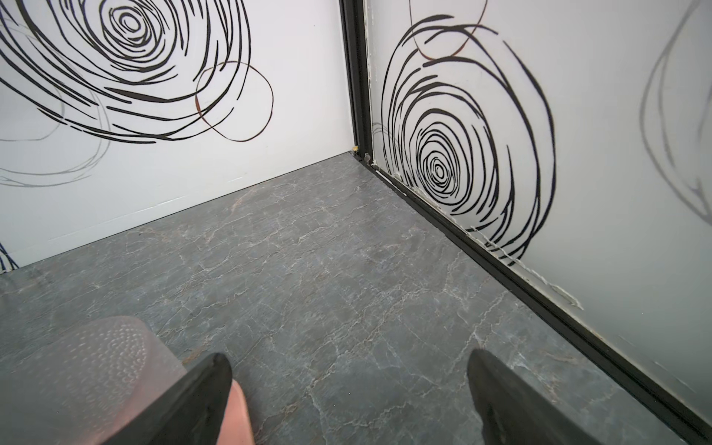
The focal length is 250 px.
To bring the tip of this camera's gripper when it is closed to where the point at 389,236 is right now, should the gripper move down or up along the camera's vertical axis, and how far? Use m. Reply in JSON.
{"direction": "up", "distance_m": 0.033}

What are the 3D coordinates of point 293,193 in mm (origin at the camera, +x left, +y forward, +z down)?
(90, 412, -43)

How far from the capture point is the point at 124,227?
0.44 meters

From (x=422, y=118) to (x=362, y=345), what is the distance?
0.30 meters

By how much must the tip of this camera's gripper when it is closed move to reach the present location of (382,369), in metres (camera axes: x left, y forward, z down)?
(-0.028, 0.102, 0.059)

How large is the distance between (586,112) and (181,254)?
1.471ft

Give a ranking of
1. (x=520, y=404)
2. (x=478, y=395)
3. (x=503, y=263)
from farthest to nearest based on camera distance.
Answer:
(x=503, y=263) → (x=478, y=395) → (x=520, y=404)

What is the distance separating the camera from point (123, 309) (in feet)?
0.92

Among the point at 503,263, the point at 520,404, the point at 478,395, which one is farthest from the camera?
the point at 503,263

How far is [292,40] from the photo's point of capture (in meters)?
0.41

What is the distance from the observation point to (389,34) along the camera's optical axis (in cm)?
36.6

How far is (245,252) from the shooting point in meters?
0.32

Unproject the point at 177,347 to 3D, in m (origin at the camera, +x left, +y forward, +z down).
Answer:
(0.162, 0.236, 0.112)

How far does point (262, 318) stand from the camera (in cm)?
24.6

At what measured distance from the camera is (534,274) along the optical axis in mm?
275

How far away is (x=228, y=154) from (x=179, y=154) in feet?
0.25

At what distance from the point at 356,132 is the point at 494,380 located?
0.49 meters

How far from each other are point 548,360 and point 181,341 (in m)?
0.31

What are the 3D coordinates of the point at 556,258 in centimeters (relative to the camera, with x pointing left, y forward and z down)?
(-20.7, 24.7, 3.5)

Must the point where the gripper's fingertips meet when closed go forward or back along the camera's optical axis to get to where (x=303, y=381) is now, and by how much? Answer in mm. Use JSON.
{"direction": "forward", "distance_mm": 104}

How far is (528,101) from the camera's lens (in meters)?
0.22

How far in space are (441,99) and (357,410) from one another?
12.79 inches

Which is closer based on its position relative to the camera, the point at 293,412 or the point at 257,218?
the point at 293,412

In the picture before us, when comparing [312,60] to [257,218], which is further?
[312,60]

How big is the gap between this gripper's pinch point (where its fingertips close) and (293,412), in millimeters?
127

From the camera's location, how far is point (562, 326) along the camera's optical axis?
0.688 feet

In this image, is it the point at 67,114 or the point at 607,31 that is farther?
the point at 67,114
